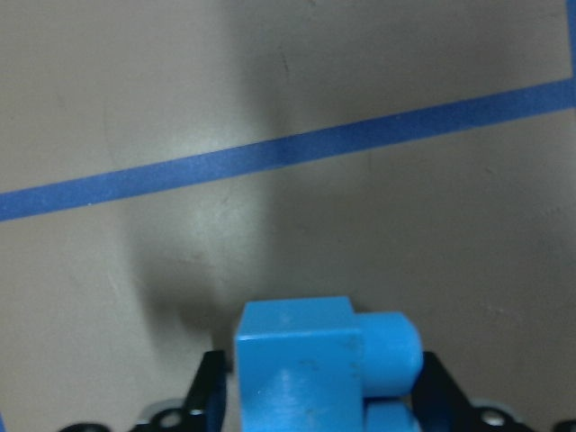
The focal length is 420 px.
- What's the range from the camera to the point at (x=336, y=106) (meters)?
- Looks like 0.142 m.
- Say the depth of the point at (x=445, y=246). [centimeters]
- Somewhere near 14.9 cm.
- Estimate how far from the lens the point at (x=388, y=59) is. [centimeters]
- Close to 14.0 cm.
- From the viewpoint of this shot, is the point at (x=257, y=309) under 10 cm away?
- Nope.
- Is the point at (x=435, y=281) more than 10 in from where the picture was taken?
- Nope.
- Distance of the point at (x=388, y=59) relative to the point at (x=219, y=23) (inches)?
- Around 2.3 in, point to point.
